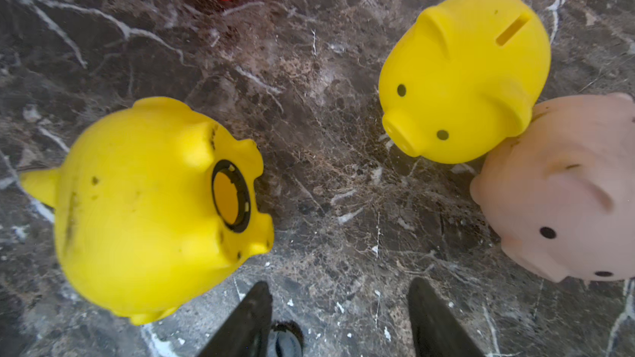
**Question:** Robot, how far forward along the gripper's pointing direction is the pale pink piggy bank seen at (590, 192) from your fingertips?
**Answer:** I'd say 0.048 meters.

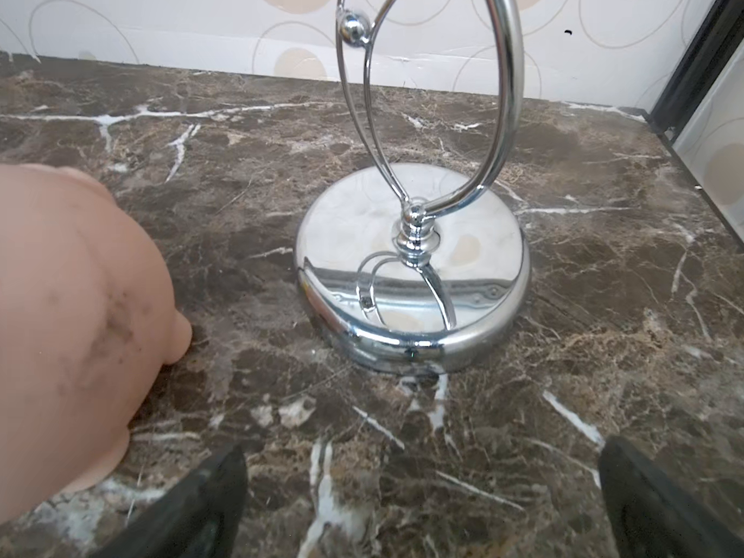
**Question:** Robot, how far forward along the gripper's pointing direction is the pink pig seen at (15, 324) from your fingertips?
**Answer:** I'd say 0.014 meters.

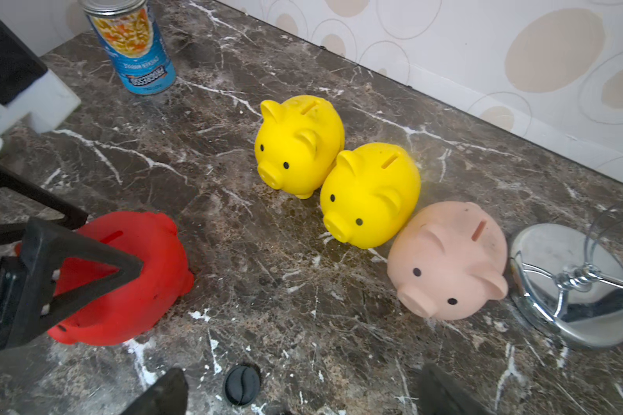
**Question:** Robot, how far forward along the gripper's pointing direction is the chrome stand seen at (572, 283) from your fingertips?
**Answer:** I'd say 0.189 meters.

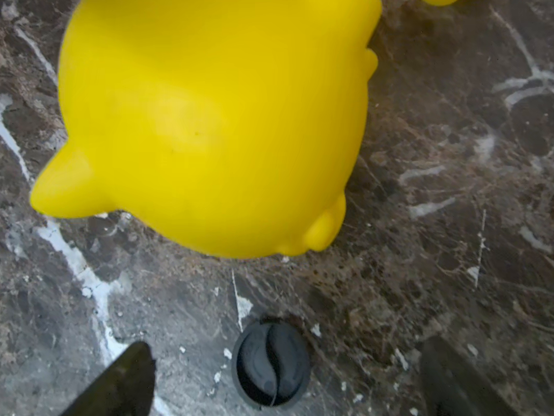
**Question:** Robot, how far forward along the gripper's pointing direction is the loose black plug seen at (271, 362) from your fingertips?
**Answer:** I'd say 0.044 meters.

